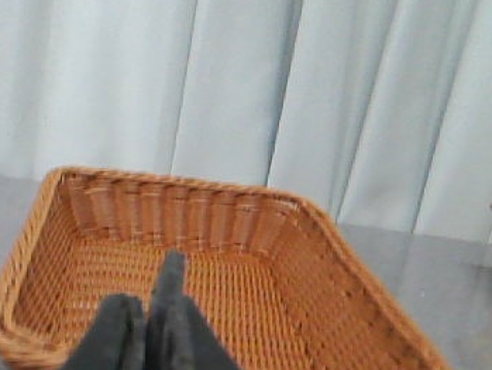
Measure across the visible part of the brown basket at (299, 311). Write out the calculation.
Actual size ≈ 24.7 cm
Edges: (5, 262), (435, 349)
Size in the image = √((435 − 5)² + (349 − 262)²) = 439 px
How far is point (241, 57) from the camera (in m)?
0.773
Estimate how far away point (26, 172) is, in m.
0.814
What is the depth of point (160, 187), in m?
0.631
